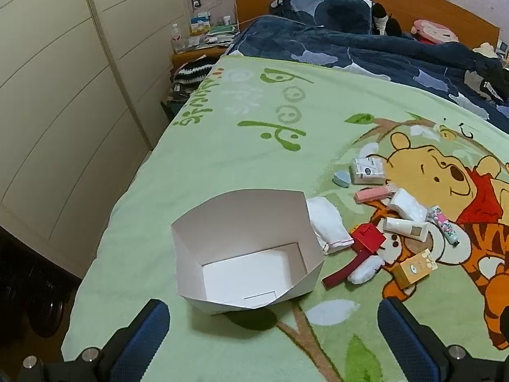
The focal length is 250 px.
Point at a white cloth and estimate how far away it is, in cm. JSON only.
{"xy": [328, 225], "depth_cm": 47.4}
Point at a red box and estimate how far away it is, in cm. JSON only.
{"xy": [367, 237], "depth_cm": 46.3}
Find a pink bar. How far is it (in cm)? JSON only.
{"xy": [371, 195], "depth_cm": 53.2}
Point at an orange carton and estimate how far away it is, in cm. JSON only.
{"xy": [414, 268], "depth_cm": 41.8}
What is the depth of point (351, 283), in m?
0.46
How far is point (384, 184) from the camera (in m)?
0.57
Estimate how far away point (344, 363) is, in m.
0.38
